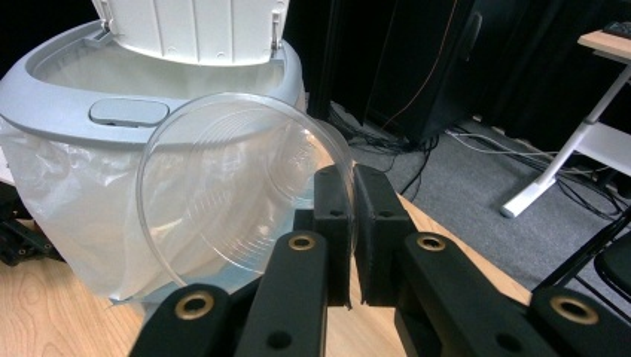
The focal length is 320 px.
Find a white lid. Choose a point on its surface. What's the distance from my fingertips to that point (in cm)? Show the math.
Where the fingertips would meet: pixel (340, 196), depth ~ 11.2 cm
White lid: pixel (209, 33), depth ~ 29.0 cm
Ahead = object depth - fingertip depth = 29.0 - 11.2 = 17.8 cm
Right of the fingertips ~ -10.4 cm
Down from the fingertips ~ -13.7 cm
Straight-line distance = sqrt(ahead**2 + right**2 + down**2) = sqrt(17.8**2 + (-10.4)**2 + (-13.7)**2) = 24.8 cm
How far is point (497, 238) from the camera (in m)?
1.31
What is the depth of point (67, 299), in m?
0.34
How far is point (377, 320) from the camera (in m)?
0.36
